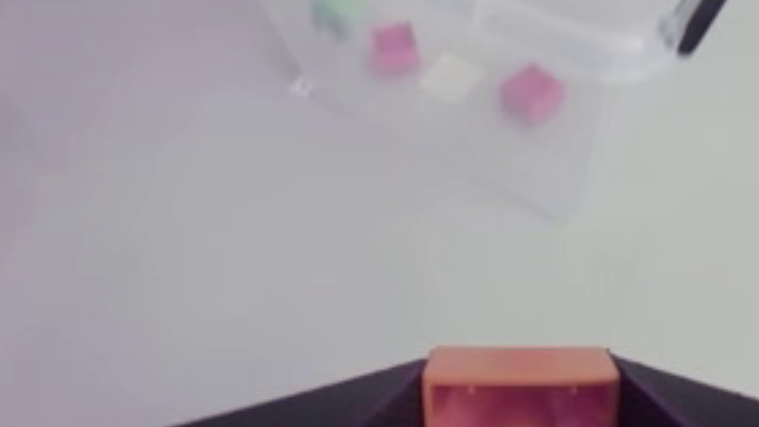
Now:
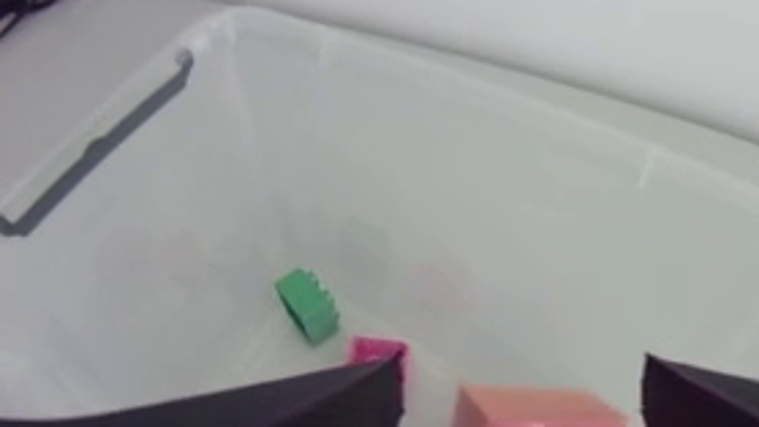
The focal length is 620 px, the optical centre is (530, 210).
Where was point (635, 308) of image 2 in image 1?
out of view
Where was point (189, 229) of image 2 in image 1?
out of view
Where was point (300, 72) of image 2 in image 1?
out of view
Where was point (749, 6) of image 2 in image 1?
out of view
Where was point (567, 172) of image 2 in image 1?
out of view
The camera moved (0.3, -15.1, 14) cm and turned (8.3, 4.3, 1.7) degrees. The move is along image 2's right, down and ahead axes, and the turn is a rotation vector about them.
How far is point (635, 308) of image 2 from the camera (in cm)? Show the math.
In image 1: out of view, so can't triangulate
Depth ≈ 24.8 cm
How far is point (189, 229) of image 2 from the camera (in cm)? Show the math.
In image 1: out of view, so can't triangulate
Depth ≈ 28.2 cm
